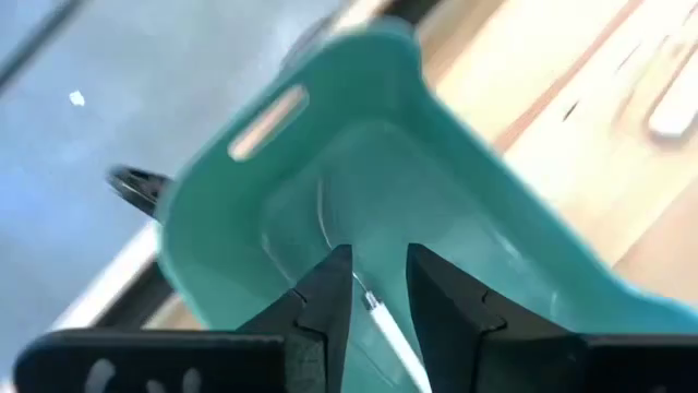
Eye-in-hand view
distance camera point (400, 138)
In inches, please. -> Close to 8.7 inches.
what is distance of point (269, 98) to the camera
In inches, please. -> Depth: 6.1 inches.
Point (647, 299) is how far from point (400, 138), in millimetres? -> 143 millimetres or so.
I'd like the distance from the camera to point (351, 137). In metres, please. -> I'd say 0.221 metres.
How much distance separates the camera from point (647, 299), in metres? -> About 0.140 metres from the camera.
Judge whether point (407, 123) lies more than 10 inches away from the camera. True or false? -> false
